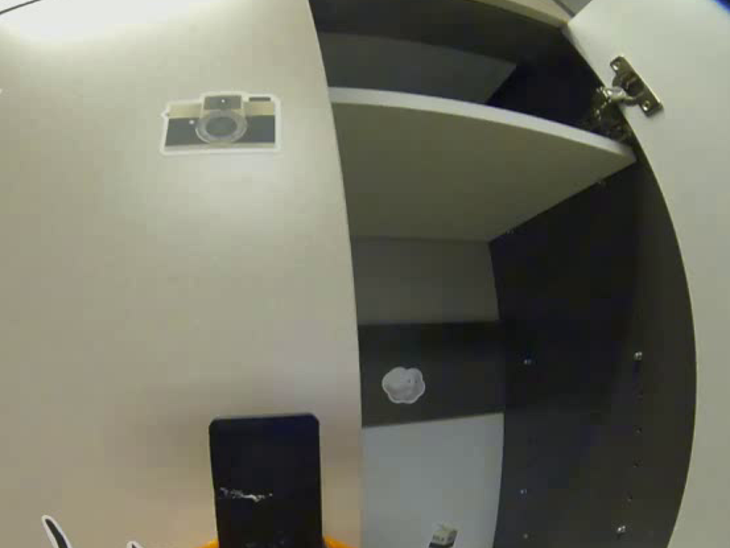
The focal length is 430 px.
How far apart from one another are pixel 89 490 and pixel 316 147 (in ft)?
0.57

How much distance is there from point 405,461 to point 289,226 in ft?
1.26

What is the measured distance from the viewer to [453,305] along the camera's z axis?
483 mm

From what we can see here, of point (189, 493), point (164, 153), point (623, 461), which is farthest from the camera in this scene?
point (623, 461)

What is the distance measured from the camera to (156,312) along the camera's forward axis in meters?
0.13

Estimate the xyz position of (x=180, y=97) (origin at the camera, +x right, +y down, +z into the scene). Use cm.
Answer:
(-7.4, -9.3, 16.0)

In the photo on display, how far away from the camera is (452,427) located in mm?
450

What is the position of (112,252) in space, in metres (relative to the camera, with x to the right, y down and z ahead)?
(-0.088, -0.012, 0.132)

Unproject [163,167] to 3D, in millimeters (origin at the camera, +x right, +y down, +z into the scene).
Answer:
(-75, -51, 147)

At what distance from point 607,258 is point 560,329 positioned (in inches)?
3.96

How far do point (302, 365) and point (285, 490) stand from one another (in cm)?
5.2

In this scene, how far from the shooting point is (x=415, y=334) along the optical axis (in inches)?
18.27

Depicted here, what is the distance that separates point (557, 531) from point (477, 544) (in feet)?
0.50

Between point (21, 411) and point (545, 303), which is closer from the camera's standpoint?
point (21, 411)

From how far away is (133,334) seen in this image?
126mm

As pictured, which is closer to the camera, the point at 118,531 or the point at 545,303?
the point at 118,531

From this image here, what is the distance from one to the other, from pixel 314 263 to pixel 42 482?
0.14 m

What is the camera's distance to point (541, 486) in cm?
36.8

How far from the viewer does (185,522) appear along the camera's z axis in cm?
11.1

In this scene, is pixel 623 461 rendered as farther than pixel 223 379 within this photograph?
Yes

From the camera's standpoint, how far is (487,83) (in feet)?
1.37

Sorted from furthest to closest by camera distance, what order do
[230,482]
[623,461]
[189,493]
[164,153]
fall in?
[623,461] → [164,153] → [189,493] → [230,482]

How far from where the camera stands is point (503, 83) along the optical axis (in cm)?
41.1
